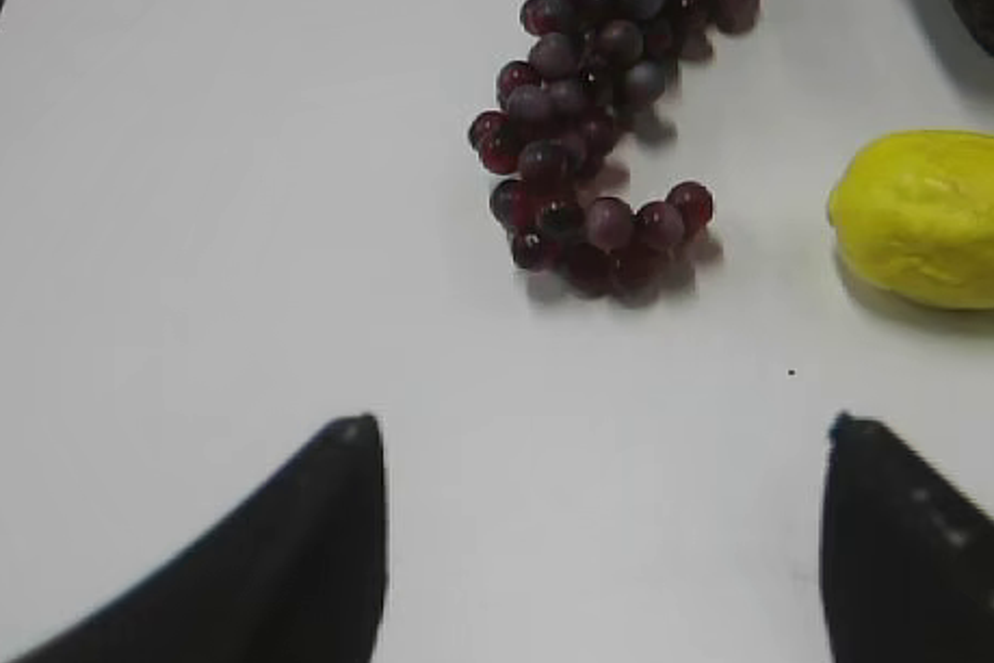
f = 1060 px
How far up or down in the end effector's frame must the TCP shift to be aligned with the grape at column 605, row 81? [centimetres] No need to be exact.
4 centimetres down

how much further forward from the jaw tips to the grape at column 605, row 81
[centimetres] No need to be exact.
39 centimetres

